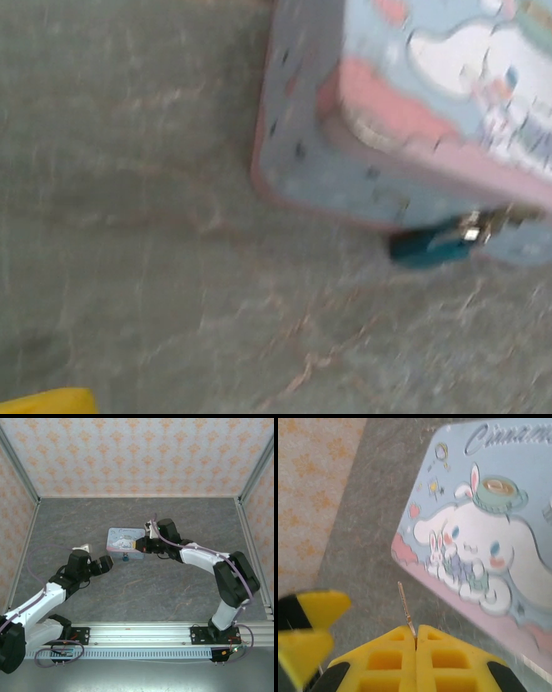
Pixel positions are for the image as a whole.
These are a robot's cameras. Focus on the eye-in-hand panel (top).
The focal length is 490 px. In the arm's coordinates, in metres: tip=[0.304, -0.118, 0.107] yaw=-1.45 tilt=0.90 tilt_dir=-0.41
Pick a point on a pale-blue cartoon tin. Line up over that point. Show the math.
Pale-blue cartoon tin: pixel (468, 93)
Going straight down, the gripper lands at: (189, 397)
Offset right in the image ≈ 0.064 m
Offset up in the image ≈ 0.098 m
Image right, in the arm's axes = (cos(yaw), sin(yaw)) = (cos(-1.45), sin(-1.45)) = (0.121, -0.993)
Image up, in the arm's axes = (-sin(yaw), cos(yaw)) = (0.993, 0.121)
Move = offset right · image right + offset up · image up = 0.064 · (0.121, -0.993) + 0.098 · (0.993, 0.121) = (0.105, -0.052) m
Target = tip + move = (0.304, -0.118) + (0.105, -0.052) = (0.409, -0.170) m
Length of the move = √(0.105² + (-0.052)²) = 0.117 m
Already lined up (within 0.02 m)? 0.117 ≥ 0.02, so no
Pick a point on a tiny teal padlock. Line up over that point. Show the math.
Tiny teal padlock: pixel (431, 246)
Going straight down, the gripper lands at: (189, 397)
Offset right in the image ≈ 0.092 m
Offset up in the image ≈ 0.060 m
Image right, in the arm's axes = (cos(yaw), sin(yaw)) = (cos(-1.45), sin(-1.45)) = (0.121, -0.993)
Image up, in the arm's axes = (-sin(yaw), cos(yaw)) = (0.993, 0.121)
Move = offset right · image right + offset up · image up = 0.092 · (0.121, -0.993) + 0.060 · (0.993, 0.121) = (0.071, -0.084) m
Target = tip + move = (0.304, -0.118) + (0.071, -0.084) = (0.375, -0.202) m
Length of the move = √(0.071² + (-0.084)²) = 0.110 m
Already lined up (within 0.02 m)? 0.110 ≥ 0.02, so no
